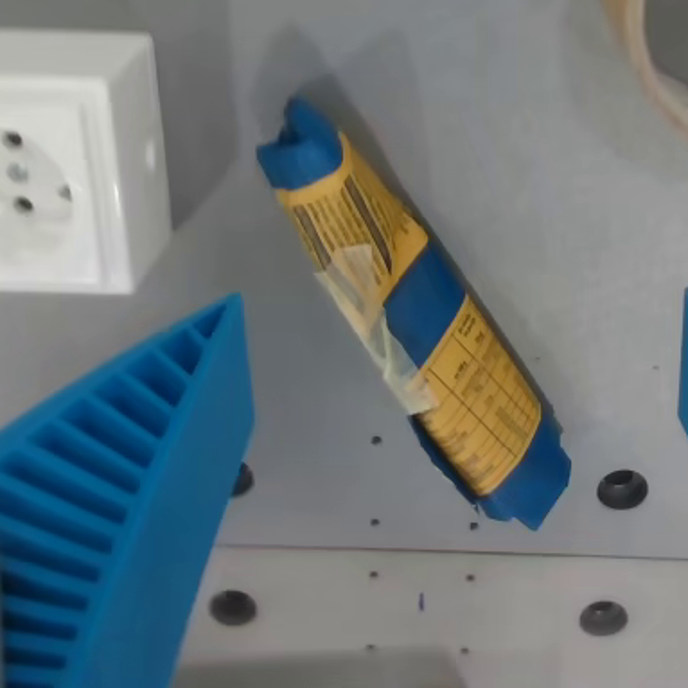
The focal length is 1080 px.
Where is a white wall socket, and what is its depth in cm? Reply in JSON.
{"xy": [22, 142], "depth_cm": 29.2}
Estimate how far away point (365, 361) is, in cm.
36.2
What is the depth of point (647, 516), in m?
0.393
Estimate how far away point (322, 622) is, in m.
0.413
